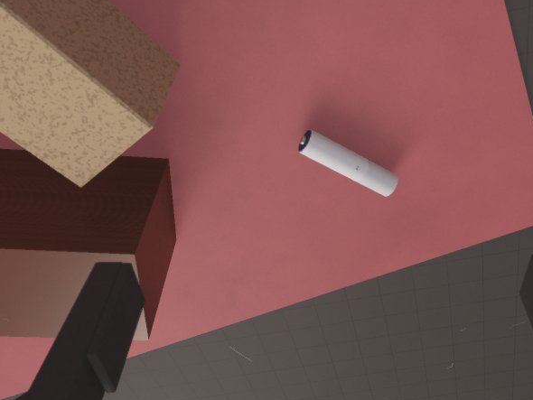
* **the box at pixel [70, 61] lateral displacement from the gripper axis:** Left: 71 mm.
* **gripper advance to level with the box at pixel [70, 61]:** 47 mm.
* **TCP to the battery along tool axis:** 82 mm.
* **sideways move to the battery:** Right: 8 mm.
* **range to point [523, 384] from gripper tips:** 266 mm.
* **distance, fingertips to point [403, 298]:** 161 mm.
